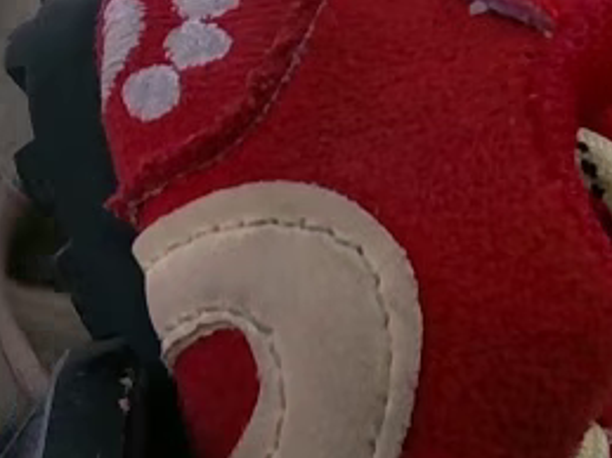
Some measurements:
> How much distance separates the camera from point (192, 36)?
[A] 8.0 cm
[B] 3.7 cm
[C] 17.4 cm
[A]
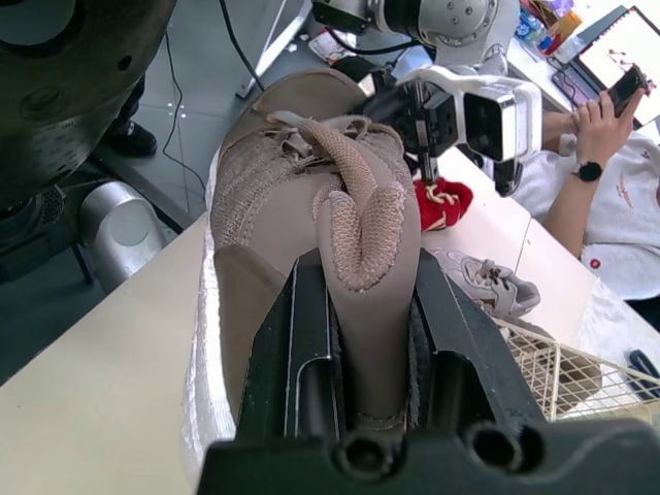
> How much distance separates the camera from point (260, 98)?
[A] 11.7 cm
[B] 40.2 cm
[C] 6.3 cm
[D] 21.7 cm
[D]
